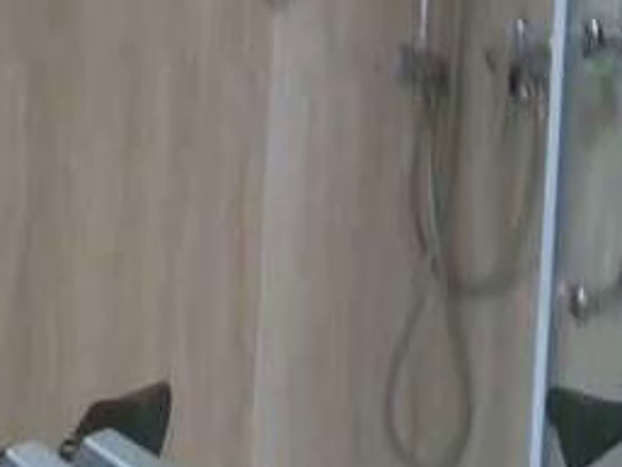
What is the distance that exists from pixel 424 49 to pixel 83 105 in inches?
18.72

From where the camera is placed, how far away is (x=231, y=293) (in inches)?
50.31

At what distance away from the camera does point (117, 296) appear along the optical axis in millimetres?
1147

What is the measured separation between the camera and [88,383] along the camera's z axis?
1.129 meters

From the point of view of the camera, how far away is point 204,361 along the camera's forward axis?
125.5cm

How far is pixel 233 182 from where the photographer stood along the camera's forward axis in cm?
125.8

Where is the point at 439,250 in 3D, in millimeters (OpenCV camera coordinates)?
(175, 14, 1064)

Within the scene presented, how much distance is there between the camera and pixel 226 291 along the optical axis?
50.02 inches

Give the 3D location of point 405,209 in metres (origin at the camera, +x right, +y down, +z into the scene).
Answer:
(0.135, -0.028, 1.107)

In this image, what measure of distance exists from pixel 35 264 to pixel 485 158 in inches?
23.77

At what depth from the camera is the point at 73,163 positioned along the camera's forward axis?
3.555ft

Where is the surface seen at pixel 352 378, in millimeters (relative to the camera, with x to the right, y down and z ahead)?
(63, 156, 1174)

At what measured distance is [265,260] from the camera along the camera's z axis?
1315mm

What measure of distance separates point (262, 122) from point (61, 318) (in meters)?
0.395

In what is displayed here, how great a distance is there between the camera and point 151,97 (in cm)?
115.1

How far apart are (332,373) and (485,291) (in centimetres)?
28.7

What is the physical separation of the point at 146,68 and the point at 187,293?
0.266 meters

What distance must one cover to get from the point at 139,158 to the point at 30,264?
0.625 feet
